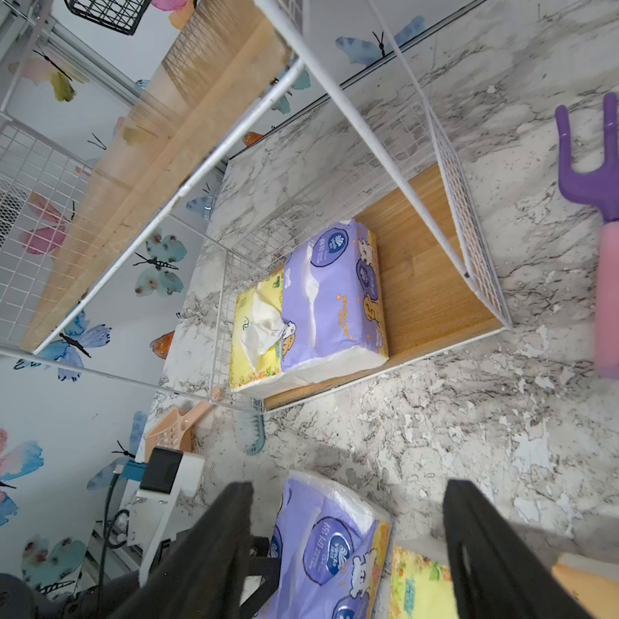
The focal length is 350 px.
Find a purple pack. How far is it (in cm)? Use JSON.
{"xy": [334, 342], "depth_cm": 30.3}
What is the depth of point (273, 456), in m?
0.404
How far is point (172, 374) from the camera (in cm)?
62.9
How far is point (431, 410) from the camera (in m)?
0.304
